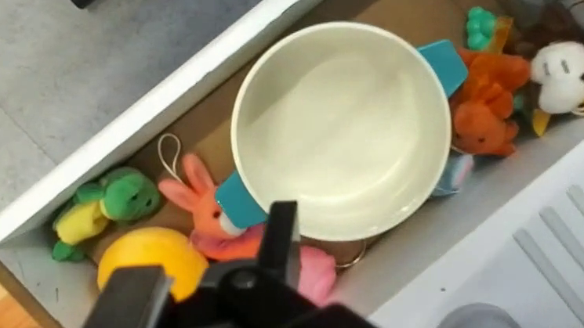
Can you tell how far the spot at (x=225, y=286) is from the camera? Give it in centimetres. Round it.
~11 centimetres
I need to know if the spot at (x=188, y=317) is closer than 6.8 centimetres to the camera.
no
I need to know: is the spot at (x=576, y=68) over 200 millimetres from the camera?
yes
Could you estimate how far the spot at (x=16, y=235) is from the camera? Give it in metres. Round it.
~0.33 metres
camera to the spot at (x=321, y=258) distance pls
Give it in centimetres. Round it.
~35 centimetres
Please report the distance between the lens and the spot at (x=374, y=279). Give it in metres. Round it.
~0.32 metres
